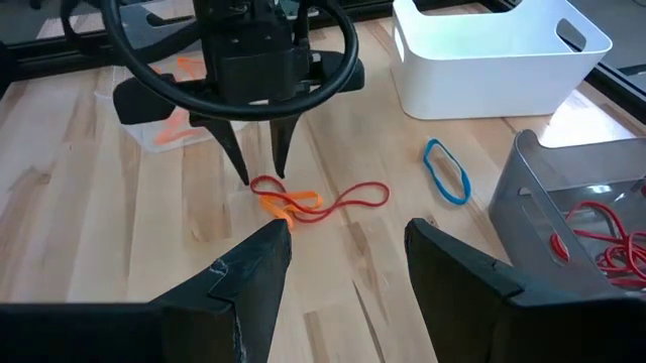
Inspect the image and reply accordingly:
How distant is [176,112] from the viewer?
0.373m

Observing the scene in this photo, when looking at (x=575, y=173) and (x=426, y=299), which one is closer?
(x=426, y=299)

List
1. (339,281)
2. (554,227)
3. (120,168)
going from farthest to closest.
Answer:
(120,168) → (339,281) → (554,227)

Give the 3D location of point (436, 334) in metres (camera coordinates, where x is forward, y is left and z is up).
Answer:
(0.085, -0.030, -0.040)

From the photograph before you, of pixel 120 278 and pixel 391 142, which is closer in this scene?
pixel 120 278

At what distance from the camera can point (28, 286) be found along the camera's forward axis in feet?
0.867

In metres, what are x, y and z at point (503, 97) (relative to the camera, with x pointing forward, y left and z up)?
(0.345, -0.191, 0.086)

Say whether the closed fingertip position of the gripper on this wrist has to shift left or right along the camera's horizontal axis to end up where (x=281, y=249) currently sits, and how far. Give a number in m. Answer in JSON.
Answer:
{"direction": "left", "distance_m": 0.022}

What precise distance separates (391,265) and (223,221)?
0.499 feet

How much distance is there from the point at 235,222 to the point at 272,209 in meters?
0.034

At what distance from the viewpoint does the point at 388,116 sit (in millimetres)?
379

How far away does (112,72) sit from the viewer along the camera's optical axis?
18.26 inches

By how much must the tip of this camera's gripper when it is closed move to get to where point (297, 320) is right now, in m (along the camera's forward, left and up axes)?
(0.132, 0.029, -0.086)

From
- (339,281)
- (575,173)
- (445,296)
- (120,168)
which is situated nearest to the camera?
(445,296)

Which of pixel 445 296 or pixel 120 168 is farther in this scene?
pixel 120 168

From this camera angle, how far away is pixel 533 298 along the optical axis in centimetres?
5.9

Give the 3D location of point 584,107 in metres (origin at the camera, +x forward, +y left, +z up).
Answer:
(0.376, -0.304, 0.083)

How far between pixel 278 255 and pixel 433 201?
24.4 cm

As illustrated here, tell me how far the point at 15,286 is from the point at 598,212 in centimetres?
49.5

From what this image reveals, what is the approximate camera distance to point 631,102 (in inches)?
14.36

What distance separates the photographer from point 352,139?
1.173ft

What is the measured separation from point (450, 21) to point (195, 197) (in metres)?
0.372

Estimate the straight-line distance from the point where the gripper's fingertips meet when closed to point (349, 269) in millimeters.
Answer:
166

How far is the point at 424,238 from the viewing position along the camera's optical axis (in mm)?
90

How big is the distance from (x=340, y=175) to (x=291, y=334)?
0.498 ft

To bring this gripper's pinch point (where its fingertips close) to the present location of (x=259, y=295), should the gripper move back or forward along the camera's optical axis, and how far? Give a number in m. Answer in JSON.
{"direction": "back", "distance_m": 0.038}

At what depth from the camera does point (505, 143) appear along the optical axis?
0.346 meters
